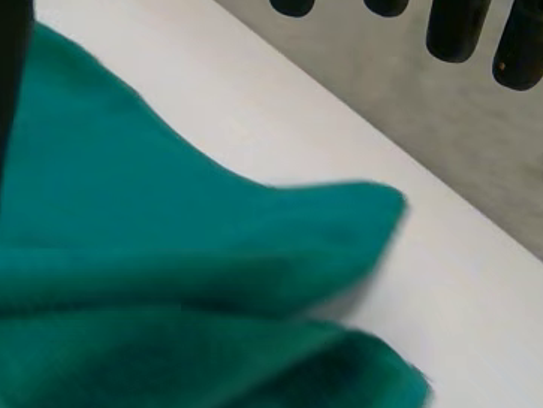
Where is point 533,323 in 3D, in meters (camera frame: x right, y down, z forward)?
(0.204, 0.093, 0.455)

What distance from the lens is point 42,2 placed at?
537 mm

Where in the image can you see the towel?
(142,329)

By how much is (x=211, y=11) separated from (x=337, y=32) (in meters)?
0.160

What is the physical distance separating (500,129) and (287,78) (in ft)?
0.748

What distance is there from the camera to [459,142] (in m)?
0.605

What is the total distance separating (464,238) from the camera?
0.520 m

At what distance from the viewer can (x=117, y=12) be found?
585 mm

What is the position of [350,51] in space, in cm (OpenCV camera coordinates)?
(8.8, -17.0, 66.1)

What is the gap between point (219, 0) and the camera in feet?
2.476

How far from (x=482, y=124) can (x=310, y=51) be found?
21.7 cm

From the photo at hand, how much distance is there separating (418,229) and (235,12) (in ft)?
1.303

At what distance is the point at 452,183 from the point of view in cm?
61.5

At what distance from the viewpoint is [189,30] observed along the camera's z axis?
0.633 meters

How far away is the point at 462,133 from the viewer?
0.602 metres
